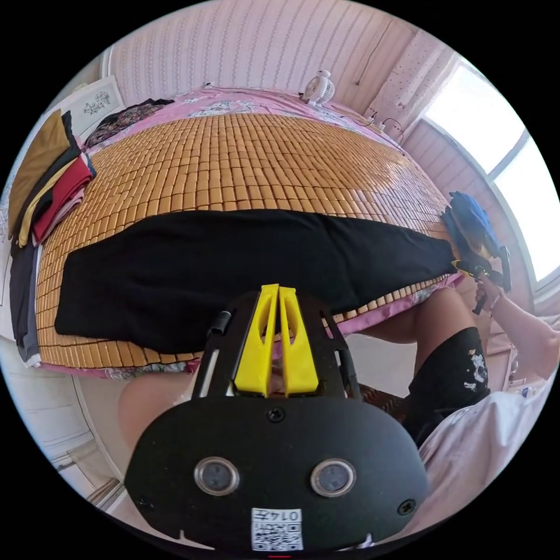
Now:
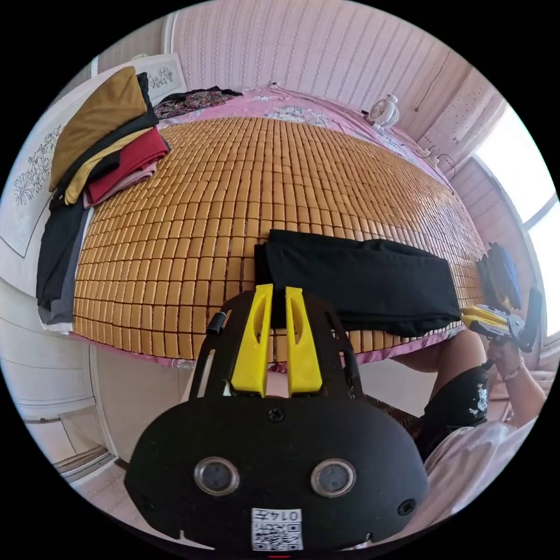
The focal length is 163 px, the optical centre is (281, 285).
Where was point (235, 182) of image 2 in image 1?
[143, 186]
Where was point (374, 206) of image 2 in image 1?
[295, 173]
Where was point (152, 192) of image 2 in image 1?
[80, 217]
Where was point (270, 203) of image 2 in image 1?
[170, 196]
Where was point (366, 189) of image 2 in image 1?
[287, 158]
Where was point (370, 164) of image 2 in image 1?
[296, 135]
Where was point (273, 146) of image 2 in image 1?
[186, 143]
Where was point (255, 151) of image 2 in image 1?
[167, 151]
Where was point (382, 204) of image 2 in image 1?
[306, 169]
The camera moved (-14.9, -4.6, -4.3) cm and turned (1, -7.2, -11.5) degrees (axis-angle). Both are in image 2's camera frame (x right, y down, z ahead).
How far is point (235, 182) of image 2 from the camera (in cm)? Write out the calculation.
In image 1: (143, 186)
Lens distortion: too large to triangulate
Depth by eye: about 38.4 cm
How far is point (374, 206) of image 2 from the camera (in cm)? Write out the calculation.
In image 1: (295, 173)
Lens distortion: too large to triangulate
Depth by eye: about 45.4 cm
